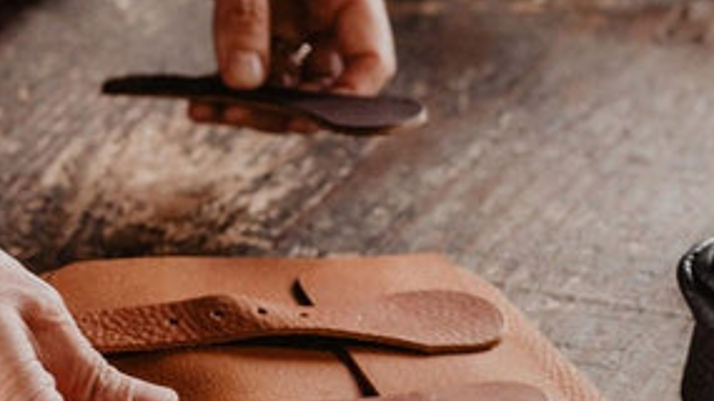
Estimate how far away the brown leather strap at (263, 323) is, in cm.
112.6
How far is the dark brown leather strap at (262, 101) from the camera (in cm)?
133.7
